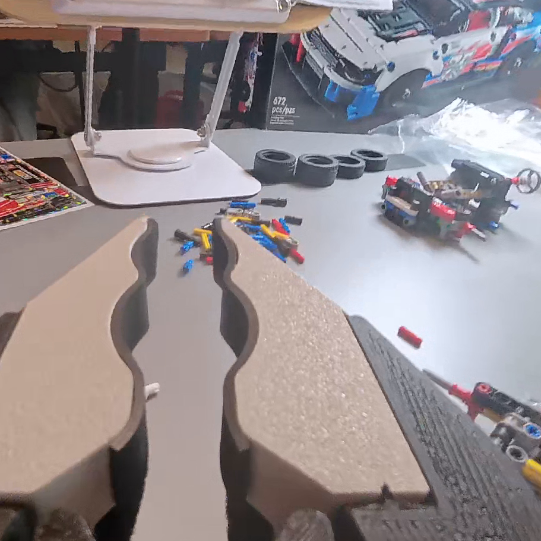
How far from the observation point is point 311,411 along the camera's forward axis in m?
0.08

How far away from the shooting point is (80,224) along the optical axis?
1.235 ft

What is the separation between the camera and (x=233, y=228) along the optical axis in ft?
0.41

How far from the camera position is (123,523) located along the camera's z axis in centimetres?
17.9

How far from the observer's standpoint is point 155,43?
1.59 metres

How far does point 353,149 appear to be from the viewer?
0.66m

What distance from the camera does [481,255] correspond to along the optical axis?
0.43 metres

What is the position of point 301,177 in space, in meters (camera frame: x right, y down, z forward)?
(0.027, -0.099, 0.520)

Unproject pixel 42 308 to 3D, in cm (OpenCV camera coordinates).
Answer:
(-4.6, 0.8, 9.0)

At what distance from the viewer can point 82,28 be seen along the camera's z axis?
1.38 m

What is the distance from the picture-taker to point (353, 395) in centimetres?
8.2
